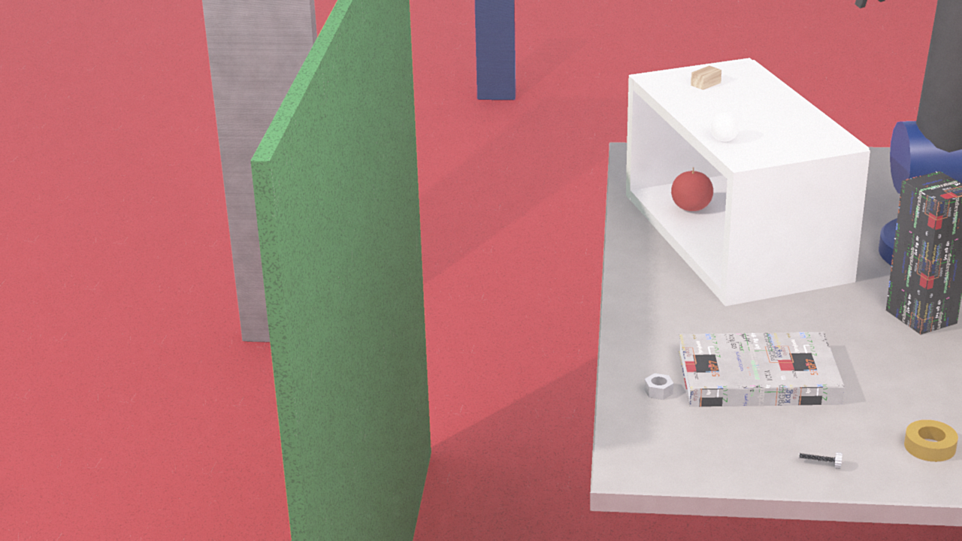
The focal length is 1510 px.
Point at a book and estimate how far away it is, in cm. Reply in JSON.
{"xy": [760, 370], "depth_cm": 191.6}
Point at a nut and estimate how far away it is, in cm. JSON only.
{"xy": [658, 386], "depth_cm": 190.6}
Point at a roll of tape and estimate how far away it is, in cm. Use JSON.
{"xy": [930, 448], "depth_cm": 177.5}
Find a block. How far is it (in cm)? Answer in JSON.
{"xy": [706, 77], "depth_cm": 225.5}
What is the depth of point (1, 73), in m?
4.826
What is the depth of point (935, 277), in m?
1.992
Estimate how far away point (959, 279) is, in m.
2.015
